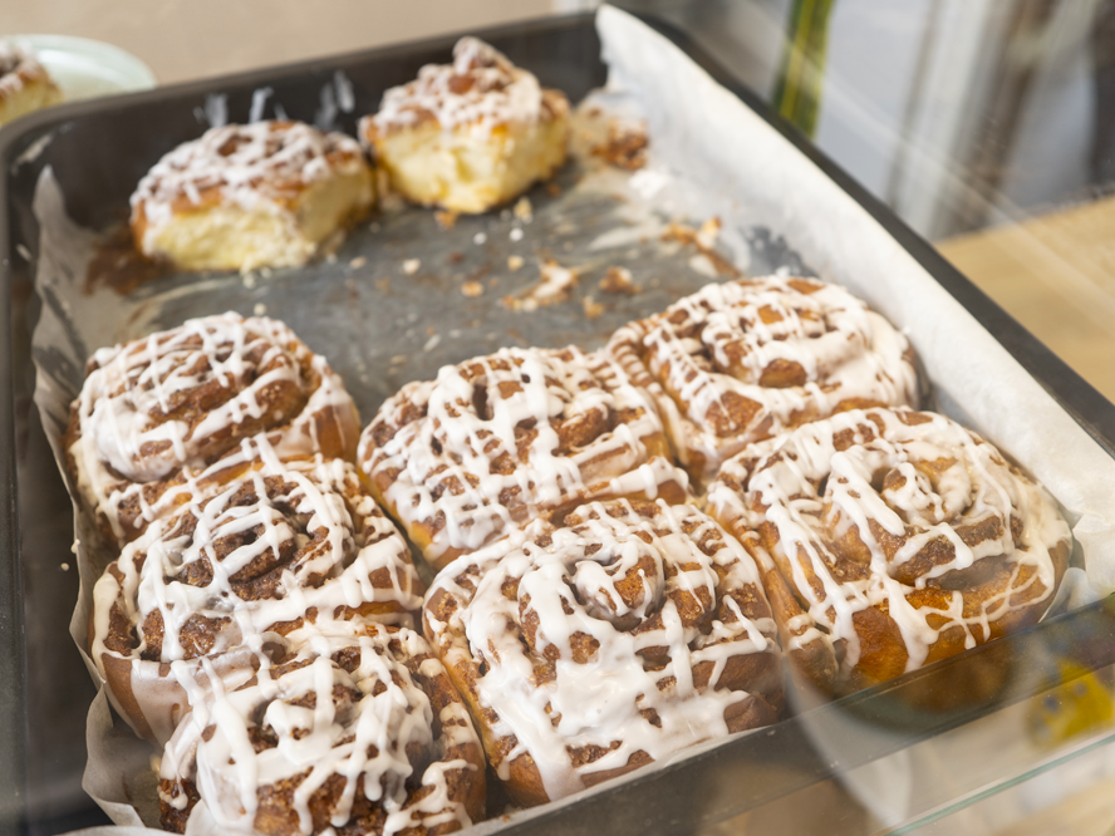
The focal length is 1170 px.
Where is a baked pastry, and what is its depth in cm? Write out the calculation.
Pixel: (890, 540)
Edges: (710, 510), (1065, 566)
Size in the image = √((1065 − 710)² + (566 − 510)²) = 359 px
Actual size ≈ 10.0 cm
Depth = focal length × actual size / size in the image = 1170 × 10.0 / 359 = 32.6 cm
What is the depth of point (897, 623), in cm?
31.3
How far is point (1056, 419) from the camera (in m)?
0.355
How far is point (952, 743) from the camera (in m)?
0.274
